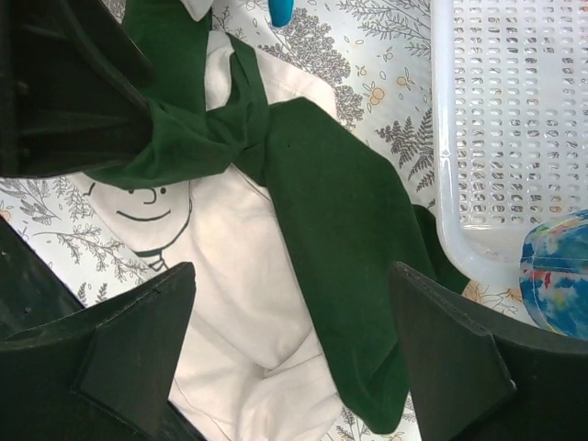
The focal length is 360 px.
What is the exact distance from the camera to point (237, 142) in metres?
0.24

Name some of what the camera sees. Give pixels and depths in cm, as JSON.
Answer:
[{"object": "green shirt", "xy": [340, 230], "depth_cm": 27.2}, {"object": "white shirt", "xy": [230, 276], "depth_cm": 27.7}]

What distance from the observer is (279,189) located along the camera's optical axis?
277mm

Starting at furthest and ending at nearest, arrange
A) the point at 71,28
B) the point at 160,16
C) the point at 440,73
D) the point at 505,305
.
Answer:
the point at 505,305, the point at 160,16, the point at 440,73, the point at 71,28

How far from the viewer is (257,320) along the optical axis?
275 millimetres

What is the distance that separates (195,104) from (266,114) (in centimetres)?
5.2

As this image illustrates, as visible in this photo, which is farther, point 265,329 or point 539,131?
point 539,131

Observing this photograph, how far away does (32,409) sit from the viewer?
0.06 metres

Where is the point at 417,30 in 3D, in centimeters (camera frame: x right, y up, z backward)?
(11.4, 17.9, -33.0)

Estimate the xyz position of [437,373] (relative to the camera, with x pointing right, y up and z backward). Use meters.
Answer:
(0.039, -0.041, -0.098)

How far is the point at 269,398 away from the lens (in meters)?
0.26

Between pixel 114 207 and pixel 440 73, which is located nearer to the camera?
pixel 440 73

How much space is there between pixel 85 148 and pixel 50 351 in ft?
0.44

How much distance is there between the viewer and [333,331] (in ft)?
0.83

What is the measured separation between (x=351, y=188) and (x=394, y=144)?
7.6 centimetres

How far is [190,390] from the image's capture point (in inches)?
12.29

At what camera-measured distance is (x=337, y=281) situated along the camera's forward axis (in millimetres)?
261

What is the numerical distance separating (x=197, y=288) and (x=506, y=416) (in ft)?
0.77
